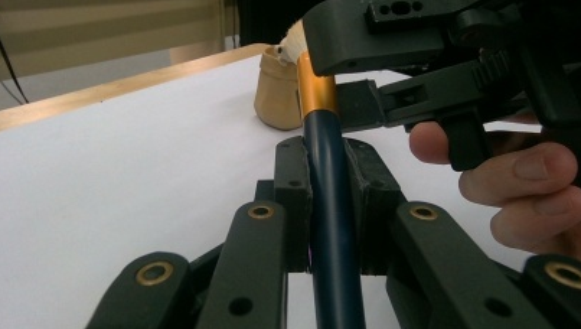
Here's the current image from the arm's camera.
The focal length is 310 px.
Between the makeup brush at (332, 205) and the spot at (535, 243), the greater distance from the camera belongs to the spot at (535, 243).
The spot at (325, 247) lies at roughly 8.1 centimetres from the camera.
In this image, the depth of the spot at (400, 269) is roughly 7.3 centimetres.
